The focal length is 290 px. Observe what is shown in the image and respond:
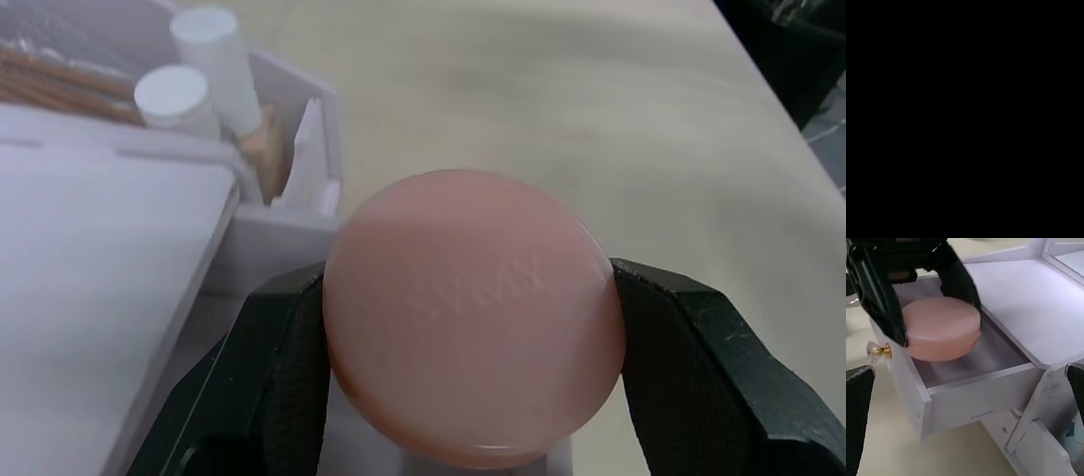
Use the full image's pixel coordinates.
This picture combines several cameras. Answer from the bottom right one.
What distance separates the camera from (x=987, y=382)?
18.9cm

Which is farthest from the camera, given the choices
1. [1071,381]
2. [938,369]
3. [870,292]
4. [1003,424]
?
[1003,424]

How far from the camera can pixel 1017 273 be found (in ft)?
1.017

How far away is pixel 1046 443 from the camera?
23.3cm

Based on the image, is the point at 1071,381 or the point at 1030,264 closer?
the point at 1071,381

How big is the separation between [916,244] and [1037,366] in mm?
122

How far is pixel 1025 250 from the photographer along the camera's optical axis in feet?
1.103

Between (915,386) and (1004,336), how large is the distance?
0.304 ft

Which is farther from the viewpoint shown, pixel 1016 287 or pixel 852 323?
pixel 852 323

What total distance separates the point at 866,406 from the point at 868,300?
0.099m

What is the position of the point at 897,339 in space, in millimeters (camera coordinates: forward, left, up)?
(162, 38, 10)

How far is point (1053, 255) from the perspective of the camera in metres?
0.362

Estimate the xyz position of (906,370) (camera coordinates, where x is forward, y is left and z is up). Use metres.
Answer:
(0.190, 0.039, -0.009)

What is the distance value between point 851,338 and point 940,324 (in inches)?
9.20

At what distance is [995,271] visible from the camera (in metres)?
0.304

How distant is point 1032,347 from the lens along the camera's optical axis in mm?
217

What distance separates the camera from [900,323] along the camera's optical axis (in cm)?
16.3
